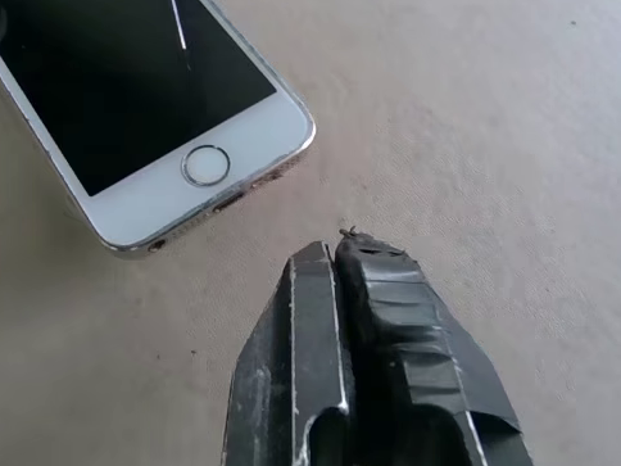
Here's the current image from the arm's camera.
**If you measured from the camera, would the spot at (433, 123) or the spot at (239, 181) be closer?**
The spot at (239, 181)

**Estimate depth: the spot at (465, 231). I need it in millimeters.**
136mm

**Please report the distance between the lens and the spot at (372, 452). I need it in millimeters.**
65mm

